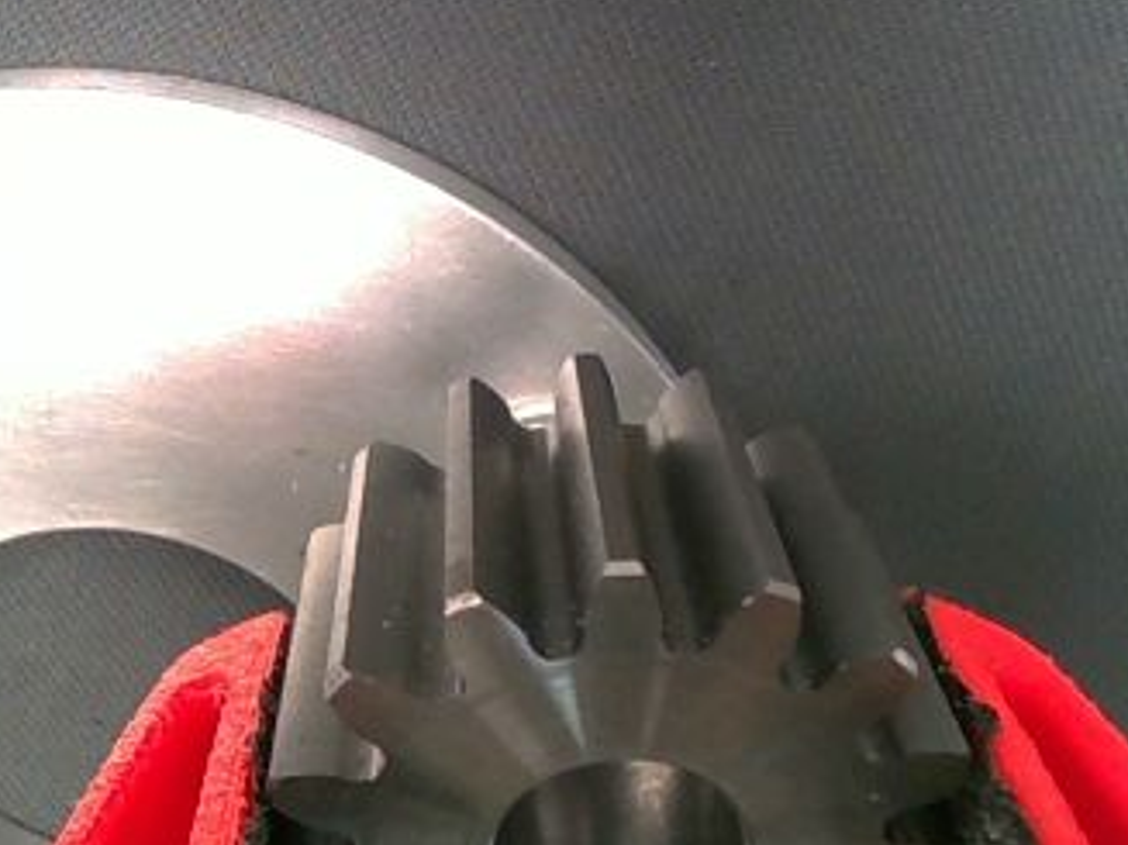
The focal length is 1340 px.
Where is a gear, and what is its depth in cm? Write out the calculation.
Pixel: (615, 729)
Edges: (291, 667), (952, 788)
Size in the image = sqrt((952 - 291)^2 + (788 - 667)^2) = 672 px
Physical size: about 4.0 cm
Distance = focal length * physical size / size in the image = 1340 * 4.0 / 672 = 8.0 cm
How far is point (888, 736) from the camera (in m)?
0.078
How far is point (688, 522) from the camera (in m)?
0.082
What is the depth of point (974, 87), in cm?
11.8
